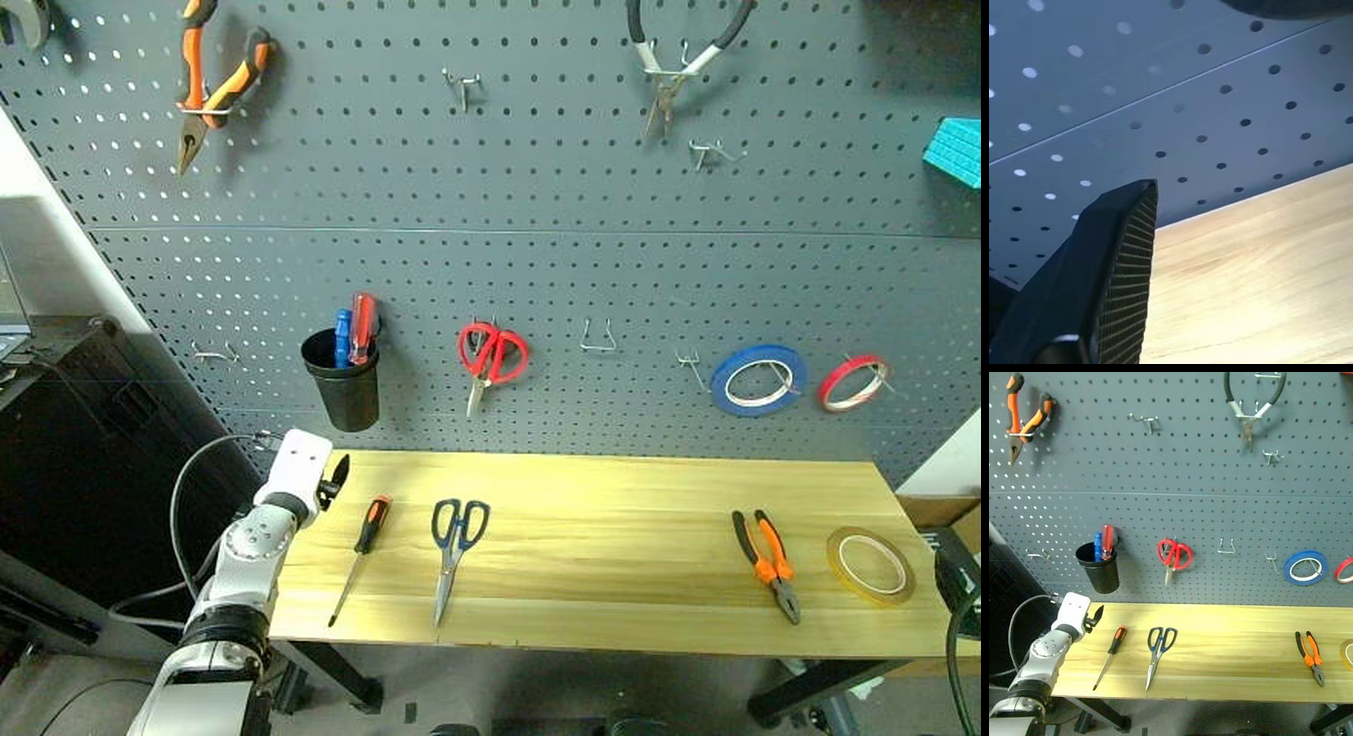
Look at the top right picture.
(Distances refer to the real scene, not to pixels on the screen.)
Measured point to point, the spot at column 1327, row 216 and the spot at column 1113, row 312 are 177 millimeters apart.
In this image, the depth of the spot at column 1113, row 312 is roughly 70 millimeters.
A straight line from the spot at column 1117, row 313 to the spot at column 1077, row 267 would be 9 millimeters long.
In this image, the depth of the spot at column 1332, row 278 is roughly 208 millimeters.
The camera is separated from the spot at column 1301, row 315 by 207 millimeters.
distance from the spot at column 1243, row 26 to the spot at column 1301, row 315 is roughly 132 millimeters
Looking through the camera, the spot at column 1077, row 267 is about 70 millimeters away.
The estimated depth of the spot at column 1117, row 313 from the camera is 72 millimeters.
